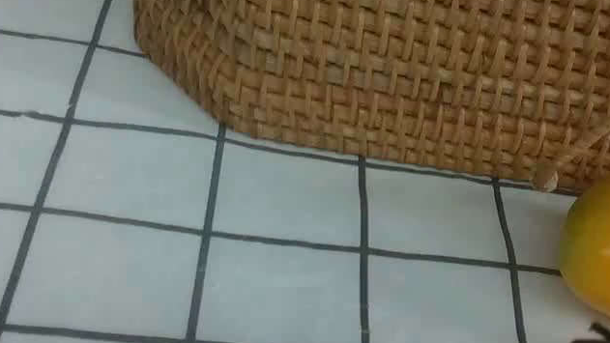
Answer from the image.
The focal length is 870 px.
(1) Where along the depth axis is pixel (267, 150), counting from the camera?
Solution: Approx. 11.6 inches.
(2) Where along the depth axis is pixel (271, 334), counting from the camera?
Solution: Approx. 9.5 inches.
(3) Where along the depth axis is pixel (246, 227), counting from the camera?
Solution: Approx. 10.6 inches.
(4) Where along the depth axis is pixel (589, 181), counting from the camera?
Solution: Approx. 11.5 inches.
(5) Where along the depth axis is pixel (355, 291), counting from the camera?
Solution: Approx. 10.1 inches.
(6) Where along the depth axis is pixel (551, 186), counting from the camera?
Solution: Approx. 11.5 inches.
